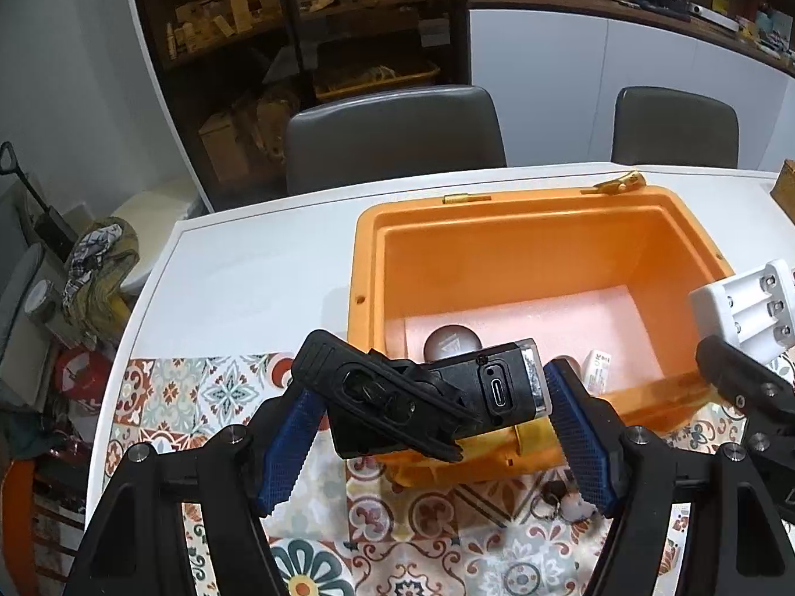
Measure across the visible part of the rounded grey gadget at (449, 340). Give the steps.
True size ≈ 4.8 cm
Edge pixels: (424, 347), (475, 334)
Apparent size = √((475 - 424)² + (347 - 334)²) = 53 px
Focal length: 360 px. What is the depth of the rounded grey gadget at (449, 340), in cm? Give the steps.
Depth = focal length · true size / apparent size = 360 · 4.8 / 53 = 32.6 cm
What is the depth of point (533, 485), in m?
0.259
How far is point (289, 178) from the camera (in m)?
0.566
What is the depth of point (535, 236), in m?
0.303
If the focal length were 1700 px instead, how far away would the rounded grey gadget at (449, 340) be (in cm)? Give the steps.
Depth = focal length · true size / apparent size = 1700 · 4.8 / 53 = 154.0 cm
